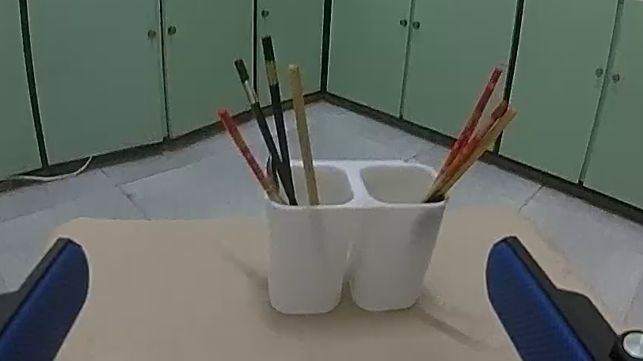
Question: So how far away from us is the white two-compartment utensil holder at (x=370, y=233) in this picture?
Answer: 38.3 centimeters

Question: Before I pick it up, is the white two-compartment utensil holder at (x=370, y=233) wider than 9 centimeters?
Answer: Yes

